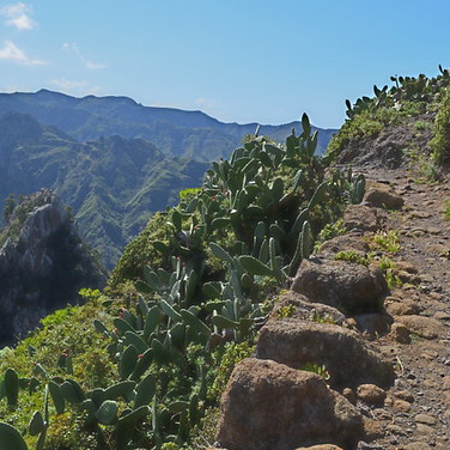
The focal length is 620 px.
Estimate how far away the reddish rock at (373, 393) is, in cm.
523.4
